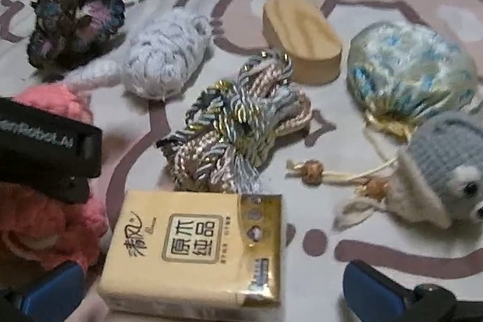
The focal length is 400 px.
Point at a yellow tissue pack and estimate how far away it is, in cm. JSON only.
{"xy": [203, 256], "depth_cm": 15.3}
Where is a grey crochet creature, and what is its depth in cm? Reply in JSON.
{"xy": [449, 176], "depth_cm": 14.9}
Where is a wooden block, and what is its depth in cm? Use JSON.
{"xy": [296, 28], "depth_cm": 27.3}
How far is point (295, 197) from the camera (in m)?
0.199
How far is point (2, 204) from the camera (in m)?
0.155
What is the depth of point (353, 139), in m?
0.221
